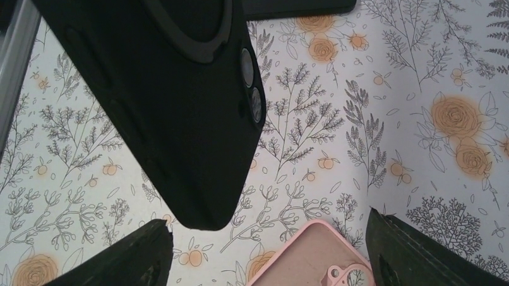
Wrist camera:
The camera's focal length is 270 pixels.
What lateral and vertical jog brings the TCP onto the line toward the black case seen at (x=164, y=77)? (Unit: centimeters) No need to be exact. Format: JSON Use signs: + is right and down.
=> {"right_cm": -2, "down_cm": -6}
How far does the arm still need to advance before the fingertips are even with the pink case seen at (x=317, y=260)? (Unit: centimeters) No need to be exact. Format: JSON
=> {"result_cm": 9}
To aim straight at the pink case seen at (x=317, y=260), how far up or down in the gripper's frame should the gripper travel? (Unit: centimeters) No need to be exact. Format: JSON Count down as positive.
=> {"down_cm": 11}
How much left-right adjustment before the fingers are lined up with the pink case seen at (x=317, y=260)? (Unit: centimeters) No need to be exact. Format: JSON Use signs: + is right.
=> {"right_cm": 4}
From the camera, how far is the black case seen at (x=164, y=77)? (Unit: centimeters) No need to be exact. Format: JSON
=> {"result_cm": 6}
